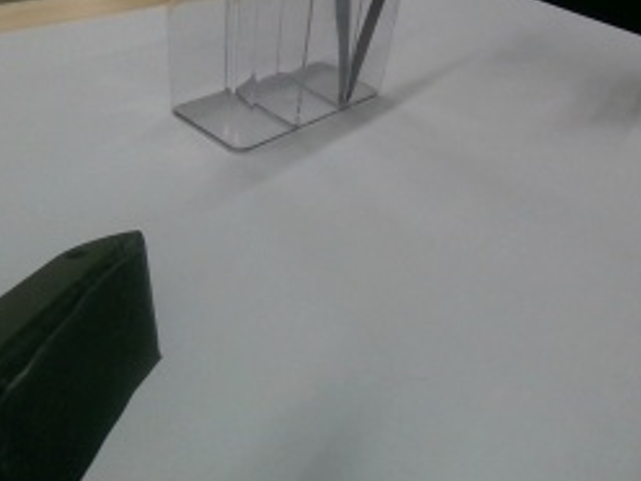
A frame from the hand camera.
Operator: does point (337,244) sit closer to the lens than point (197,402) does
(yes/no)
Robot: No.
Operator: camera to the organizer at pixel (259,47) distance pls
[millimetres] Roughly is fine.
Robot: 258
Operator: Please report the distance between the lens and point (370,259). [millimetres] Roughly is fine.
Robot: 242
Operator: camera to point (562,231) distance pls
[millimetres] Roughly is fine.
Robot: 276
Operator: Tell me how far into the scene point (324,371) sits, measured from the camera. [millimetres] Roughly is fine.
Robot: 196
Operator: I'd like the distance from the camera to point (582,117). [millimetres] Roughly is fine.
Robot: 384
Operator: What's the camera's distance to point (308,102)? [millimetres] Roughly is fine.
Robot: 310
